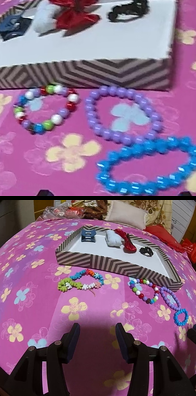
How far from the spot at (173, 72) is the spot at (50, 118) in mm? A rough figure will do. Digits only.
131
Tell me the distance from the camera to the spot at (191, 141). Give it in mm. A rough figure will do. Digits only.
162
How much more remote from the camera is the spot at (50, 113) than the spot at (9, 167) in mm? A rough figure will do. Digits only.
34
Is the separation between the spot at (129, 149) and the camera under 300 millimeters? Yes or no?
Yes.
The spot at (50, 118) — depth in mm? A rough figure will do. Digits only.
221
Distance between the spot at (129, 149) and the spot at (50, 113) please
Give it in mm. A rough figure will do. Digits only.
97
